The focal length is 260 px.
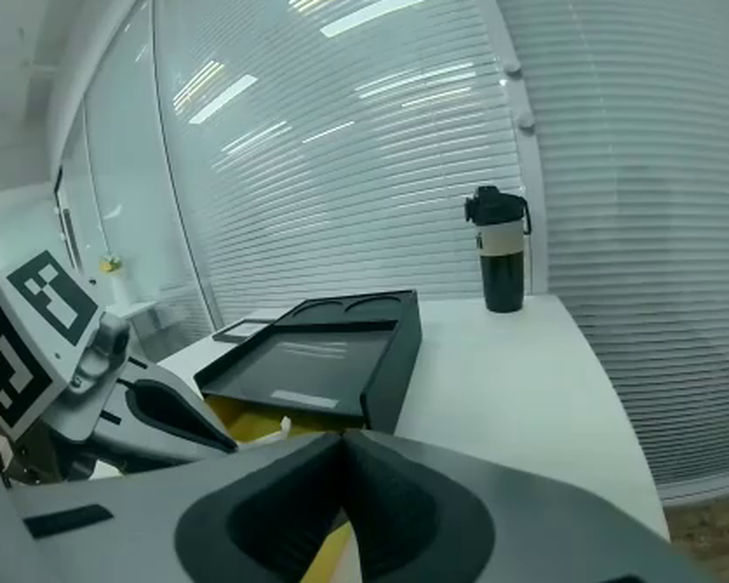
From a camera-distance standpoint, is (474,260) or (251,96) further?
(251,96)

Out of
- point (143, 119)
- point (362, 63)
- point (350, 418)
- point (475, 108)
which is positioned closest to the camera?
point (350, 418)

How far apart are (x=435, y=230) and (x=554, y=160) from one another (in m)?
0.26

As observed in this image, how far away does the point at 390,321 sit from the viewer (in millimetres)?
310

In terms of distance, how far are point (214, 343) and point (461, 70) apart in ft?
2.55

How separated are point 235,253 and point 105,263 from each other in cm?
108.7

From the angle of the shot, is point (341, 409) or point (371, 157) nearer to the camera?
point (341, 409)

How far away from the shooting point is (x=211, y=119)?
2.146 ft

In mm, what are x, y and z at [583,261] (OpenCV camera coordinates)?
(420, -59, 425)

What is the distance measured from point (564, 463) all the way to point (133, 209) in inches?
64.00

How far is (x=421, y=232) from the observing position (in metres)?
0.54

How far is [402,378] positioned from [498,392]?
0.345ft

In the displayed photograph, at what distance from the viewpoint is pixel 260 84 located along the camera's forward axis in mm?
560

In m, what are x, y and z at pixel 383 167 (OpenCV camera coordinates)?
(0.042, -0.260, 0.524)

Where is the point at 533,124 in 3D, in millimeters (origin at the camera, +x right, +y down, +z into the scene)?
(299, -294, 378)

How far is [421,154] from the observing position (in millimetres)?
487

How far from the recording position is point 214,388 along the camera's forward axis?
0.25m

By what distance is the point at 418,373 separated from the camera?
1.055ft

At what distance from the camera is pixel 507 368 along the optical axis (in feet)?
0.95

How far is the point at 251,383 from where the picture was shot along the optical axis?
0.25 meters

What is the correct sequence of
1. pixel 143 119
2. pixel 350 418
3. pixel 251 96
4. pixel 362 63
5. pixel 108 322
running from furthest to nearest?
pixel 143 119 > pixel 251 96 > pixel 362 63 > pixel 350 418 > pixel 108 322

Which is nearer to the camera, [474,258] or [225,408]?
[225,408]

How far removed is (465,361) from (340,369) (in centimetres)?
17.2
